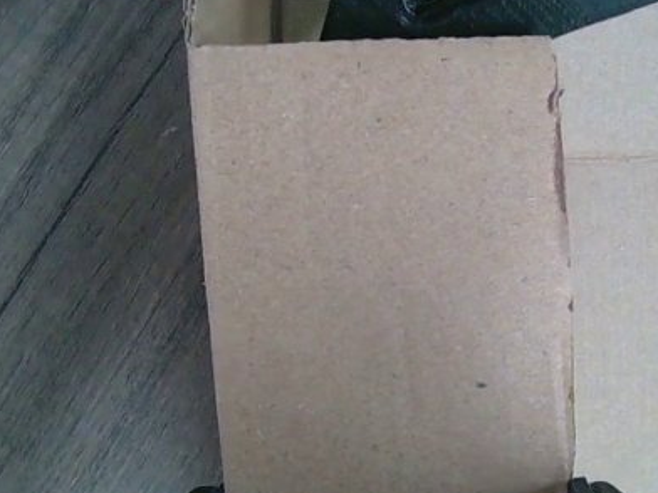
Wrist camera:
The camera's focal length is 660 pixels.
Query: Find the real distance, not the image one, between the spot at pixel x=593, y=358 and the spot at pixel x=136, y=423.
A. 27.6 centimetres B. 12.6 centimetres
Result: B. 12.6 centimetres
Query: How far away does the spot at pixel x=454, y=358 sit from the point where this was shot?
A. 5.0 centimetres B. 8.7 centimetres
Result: B. 8.7 centimetres
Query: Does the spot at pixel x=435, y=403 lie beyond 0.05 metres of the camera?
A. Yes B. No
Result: A. Yes
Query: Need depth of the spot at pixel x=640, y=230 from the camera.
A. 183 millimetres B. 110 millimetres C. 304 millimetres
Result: A. 183 millimetres
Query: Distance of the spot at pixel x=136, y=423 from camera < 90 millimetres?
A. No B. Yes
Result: A. No
